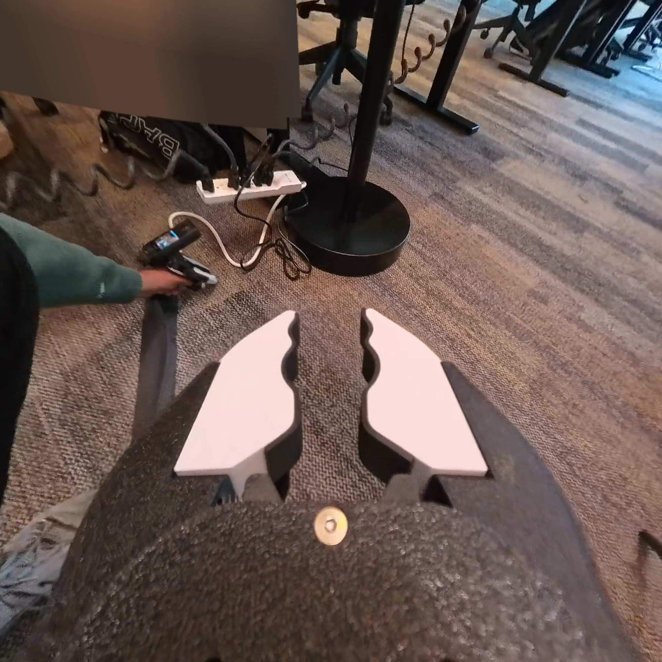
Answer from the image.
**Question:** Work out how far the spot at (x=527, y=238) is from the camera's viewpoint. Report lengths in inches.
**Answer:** 40.1 inches

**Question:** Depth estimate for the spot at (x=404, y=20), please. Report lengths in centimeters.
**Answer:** 245.4 centimeters

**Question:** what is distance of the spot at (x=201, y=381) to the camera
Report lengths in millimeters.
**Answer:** 86 millimeters

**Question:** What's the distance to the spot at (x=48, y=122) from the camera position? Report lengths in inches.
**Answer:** 39.5 inches

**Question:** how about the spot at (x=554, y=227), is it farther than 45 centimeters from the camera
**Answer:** yes

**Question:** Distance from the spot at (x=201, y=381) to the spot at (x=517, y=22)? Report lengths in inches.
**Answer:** 146.7 inches

